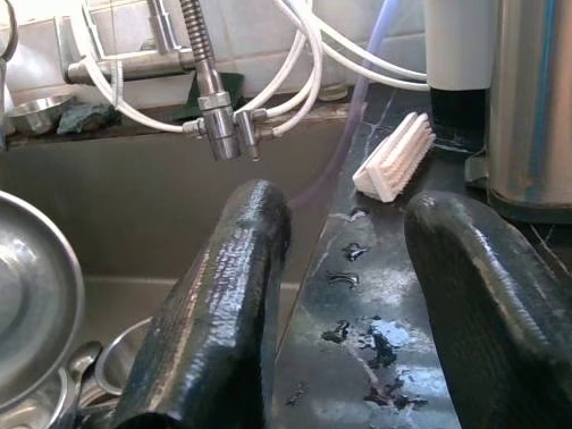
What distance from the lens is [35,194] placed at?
24.07 inches

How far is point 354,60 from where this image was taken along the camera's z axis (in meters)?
0.401

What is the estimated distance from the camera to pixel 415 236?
0.091 meters

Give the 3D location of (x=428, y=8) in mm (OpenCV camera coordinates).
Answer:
(98, -142, 301)

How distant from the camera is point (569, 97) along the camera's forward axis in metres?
0.196

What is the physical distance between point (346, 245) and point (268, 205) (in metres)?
0.164

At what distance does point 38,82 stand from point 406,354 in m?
0.592

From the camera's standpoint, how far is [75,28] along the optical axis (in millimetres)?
479

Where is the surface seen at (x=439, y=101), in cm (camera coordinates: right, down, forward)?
(11.9, -8.8, 34.4)

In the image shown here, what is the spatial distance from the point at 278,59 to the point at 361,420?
408 millimetres

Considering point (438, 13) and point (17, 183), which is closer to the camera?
point (438, 13)

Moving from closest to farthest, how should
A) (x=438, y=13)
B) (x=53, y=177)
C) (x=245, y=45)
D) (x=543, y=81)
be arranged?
1. (x=543, y=81)
2. (x=438, y=13)
3. (x=245, y=45)
4. (x=53, y=177)

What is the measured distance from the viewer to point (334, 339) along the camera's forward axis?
18.8 cm

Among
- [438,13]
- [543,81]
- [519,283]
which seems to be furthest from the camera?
[438,13]

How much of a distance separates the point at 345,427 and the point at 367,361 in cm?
2.8

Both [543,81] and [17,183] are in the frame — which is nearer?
[543,81]

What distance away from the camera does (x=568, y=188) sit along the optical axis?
21.4 centimetres

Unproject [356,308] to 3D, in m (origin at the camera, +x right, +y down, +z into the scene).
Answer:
(0.031, 0.041, 0.201)

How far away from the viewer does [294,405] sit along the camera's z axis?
0.546 ft

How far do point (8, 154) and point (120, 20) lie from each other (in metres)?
0.242

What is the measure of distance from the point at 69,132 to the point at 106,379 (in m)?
0.298

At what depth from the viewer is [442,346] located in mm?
86

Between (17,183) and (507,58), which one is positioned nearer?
(507,58)
